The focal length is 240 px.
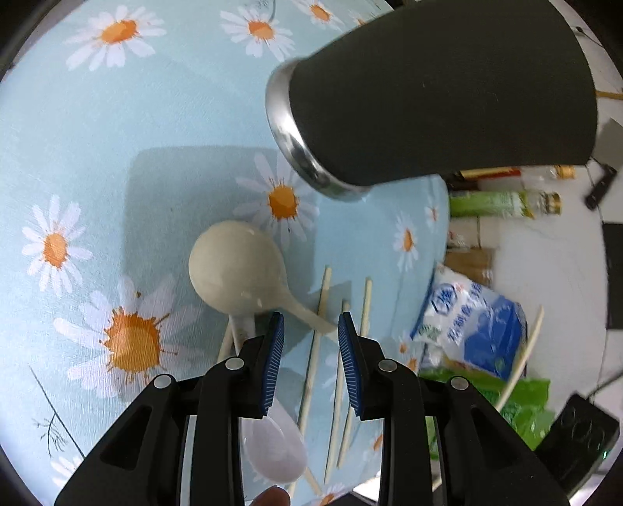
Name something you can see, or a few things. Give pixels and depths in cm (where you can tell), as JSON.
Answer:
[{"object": "counter", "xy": [78, 155]}, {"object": "spoon", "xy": [237, 268], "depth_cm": 9.6}]

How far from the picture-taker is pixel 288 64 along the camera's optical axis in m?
0.119

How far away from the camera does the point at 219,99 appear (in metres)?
0.097

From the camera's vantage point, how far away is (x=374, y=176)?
0.139 m

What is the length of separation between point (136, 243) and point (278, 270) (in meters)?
0.065

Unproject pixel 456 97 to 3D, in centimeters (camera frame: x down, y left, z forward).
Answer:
(-6.3, -5.5, 6.5)

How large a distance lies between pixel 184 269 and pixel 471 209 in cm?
37.4

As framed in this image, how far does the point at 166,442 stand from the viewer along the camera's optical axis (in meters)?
0.044

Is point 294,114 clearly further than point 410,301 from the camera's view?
No

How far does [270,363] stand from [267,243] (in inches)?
2.06

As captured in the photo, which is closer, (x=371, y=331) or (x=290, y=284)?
(x=290, y=284)

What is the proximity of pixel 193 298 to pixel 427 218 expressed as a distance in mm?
276

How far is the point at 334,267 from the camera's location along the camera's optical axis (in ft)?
0.517

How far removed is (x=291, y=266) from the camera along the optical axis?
134mm

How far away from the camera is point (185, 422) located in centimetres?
6.2

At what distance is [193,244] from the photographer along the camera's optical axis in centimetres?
9.6

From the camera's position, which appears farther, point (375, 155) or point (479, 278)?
point (479, 278)

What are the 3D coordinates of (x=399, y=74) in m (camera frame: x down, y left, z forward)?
(-0.077, -0.036, 0.072)
